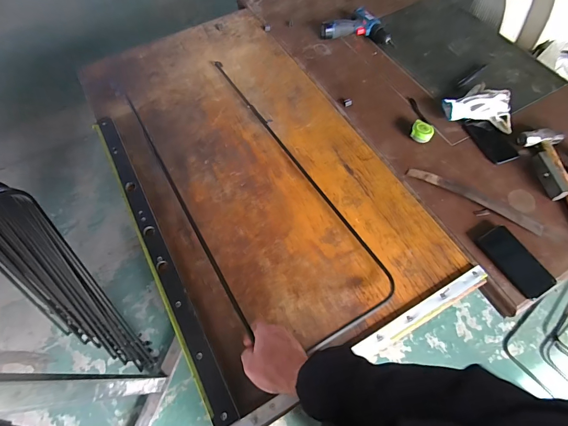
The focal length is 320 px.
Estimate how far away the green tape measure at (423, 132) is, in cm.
88.4
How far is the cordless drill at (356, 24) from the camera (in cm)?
108.8
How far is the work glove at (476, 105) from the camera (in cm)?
92.2
